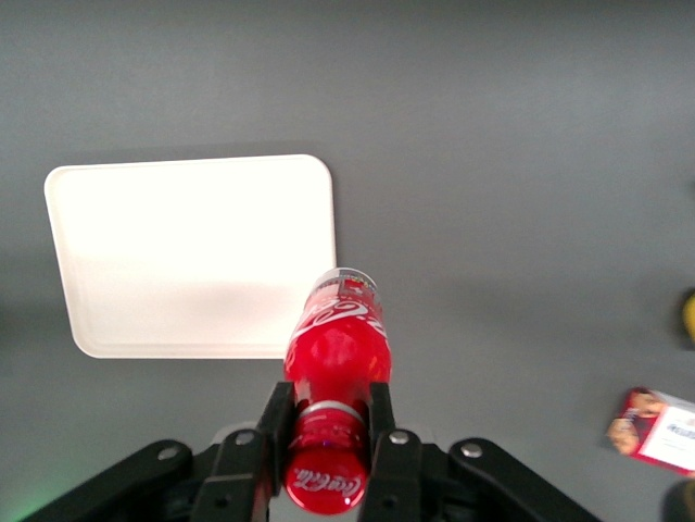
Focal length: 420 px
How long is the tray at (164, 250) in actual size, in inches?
Roughly 15.1in at its longest.
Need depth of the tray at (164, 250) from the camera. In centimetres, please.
It's 55.6cm away.
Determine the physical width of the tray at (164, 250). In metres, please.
Probably around 0.271m.
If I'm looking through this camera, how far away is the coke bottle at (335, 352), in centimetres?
18.2cm.
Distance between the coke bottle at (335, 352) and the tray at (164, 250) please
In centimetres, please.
They're about 44.9cm apart.
